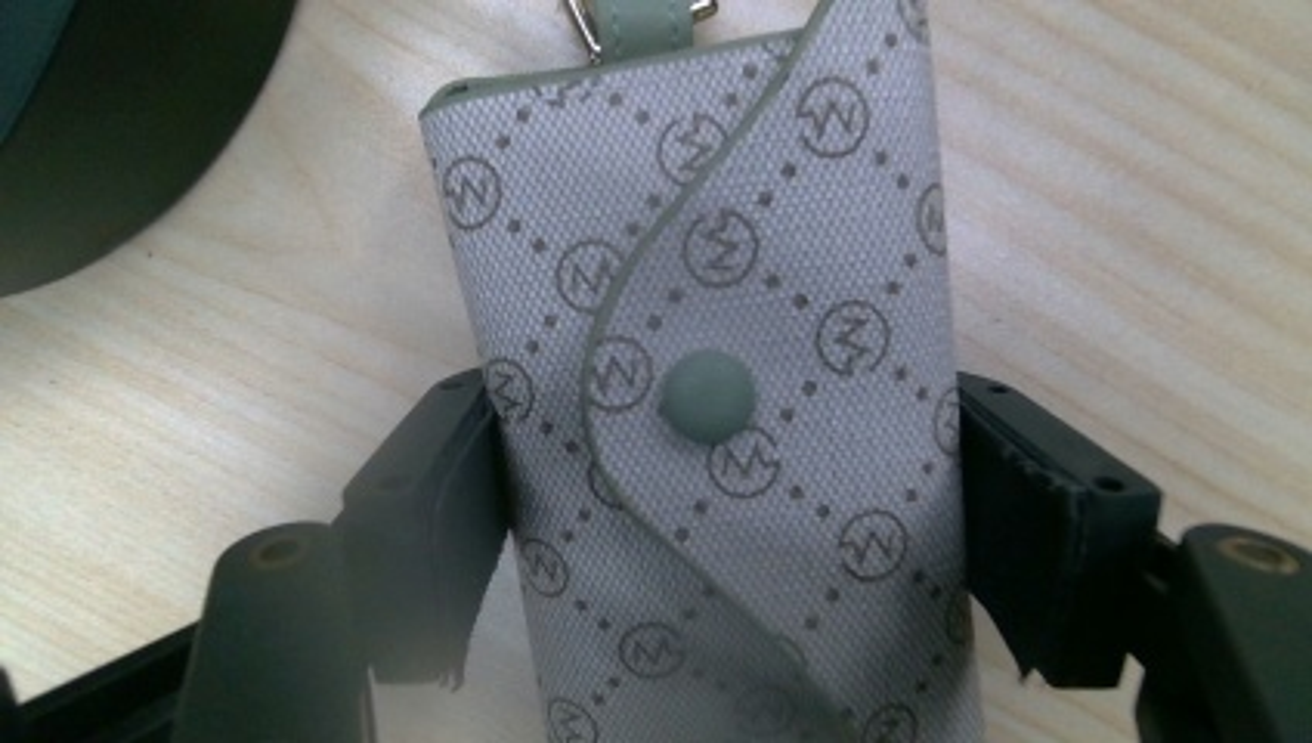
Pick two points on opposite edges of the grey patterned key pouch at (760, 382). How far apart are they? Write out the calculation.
Physical size: about 4.9 cm
Opposite edges: (497, 406), (950, 365)
Size in the image = sqrt((950 - 497)^2 + (406 - 365)^2) = 455 px
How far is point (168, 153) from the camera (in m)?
0.09
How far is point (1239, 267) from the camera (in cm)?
9.8
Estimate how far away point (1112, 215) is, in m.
0.10
